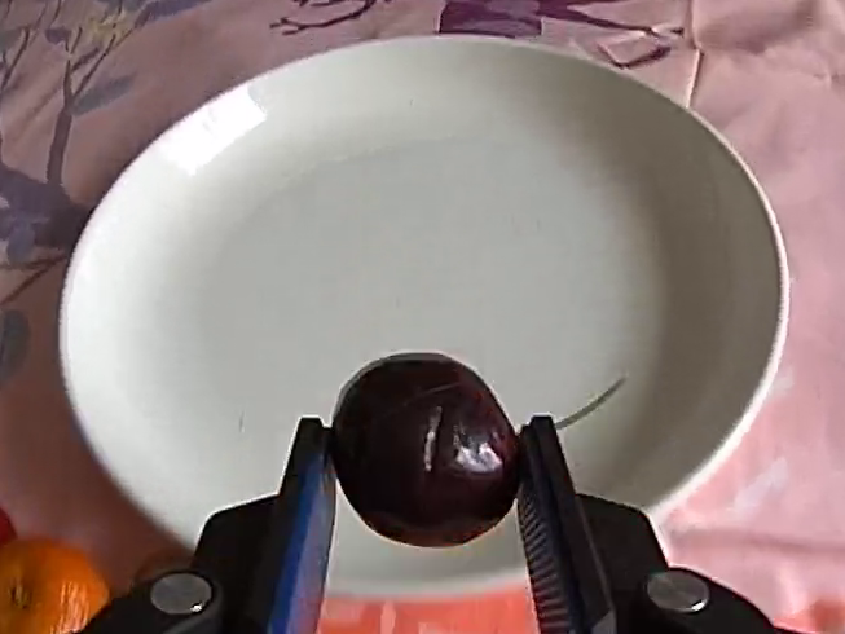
Operator: Does the dark cherry at column 425, row 445 fail to be nearer the camera than the orange at column 29, row 591?
(1) yes
(2) no
Robot: 2
Operator: Would shifting the dark cherry at column 425, row 445 a little to the right in the picture bring it closer to the orange at column 29, row 591 there?
(1) no
(2) yes
Robot: 1
Operator: Applying a synthetic depth-of-field filter focused right near the lens, which would lose more detail, the orange at column 29, row 591 or the dark cherry at column 425, row 445?
(1) the dark cherry
(2) the orange
Robot: 2
Operator: If a vertical crop line were drawn between the orange at column 29, row 591 and the dark cherry at column 425, row 445, which side, left or right, should you keep to retain the dark cherry at column 425, row 445?
(1) right
(2) left
Robot: 1
